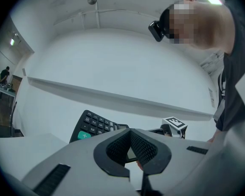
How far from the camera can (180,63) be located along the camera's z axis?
794mm

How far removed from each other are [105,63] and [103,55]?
15.6 centimetres

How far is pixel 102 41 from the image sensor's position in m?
0.828

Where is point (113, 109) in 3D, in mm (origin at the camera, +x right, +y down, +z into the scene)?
(-95, 123, 669)

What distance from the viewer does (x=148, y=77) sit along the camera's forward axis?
0.658 metres

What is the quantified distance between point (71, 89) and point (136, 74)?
2.768 ft

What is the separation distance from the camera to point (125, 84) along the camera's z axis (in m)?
0.621

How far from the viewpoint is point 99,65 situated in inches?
26.71

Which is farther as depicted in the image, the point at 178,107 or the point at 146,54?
the point at 146,54

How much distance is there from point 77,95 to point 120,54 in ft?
2.442

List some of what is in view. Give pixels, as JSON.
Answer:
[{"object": "calculator", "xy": [93, 123]}]

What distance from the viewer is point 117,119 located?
642 mm

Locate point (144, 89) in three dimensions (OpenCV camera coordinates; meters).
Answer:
(0.217, -0.088, 0.618)

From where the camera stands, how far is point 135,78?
64.5 centimetres

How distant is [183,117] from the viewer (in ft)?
2.163

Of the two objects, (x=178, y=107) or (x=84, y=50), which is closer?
(x=178, y=107)

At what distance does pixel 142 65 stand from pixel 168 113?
2.207 ft
